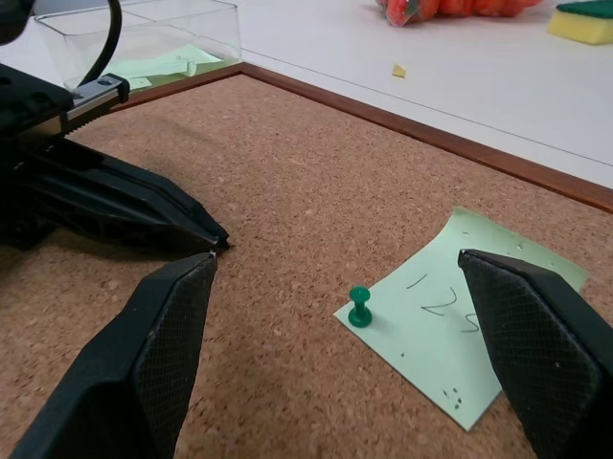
Could you estimate how far the spot at pixel (x=237, y=274) is from the camera?
[1] 144 mm
[2] 74 mm
[1]
Estimate how far the spot at pixel (x=237, y=274) lies from the spot at pixel (x=523, y=421) in the physical scene.
[1] 48 mm
[2] 100 mm
[2]
Camera-wise, the spot at pixel (x=310, y=282) or the spot at pixel (x=464, y=16), which is closer?
[1] the spot at pixel (x=464, y=16)
[2] the spot at pixel (x=310, y=282)
[2]
Next: the spot at pixel (x=578, y=285) or the spot at pixel (x=523, y=421), which is closer to the camera?
[1] the spot at pixel (x=523, y=421)
[2] the spot at pixel (x=578, y=285)
[1]
Calculate the distance from the spot at pixel (x=464, y=16) to the spot at pixel (x=578, y=285).
[1] 855 mm
[2] 518 mm
[2]
Can you tell me whether the spot at pixel (x=160, y=83) or the spot at pixel (x=284, y=353) is closer to the camera?
[1] the spot at pixel (x=284, y=353)
[2] the spot at pixel (x=160, y=83)
[1]
How far is it from the spot at pixel (x=310, y=282) over to the spot at pixel (x=284, y=353)?
[1] 31 mm
[2] 51 mm
[1]
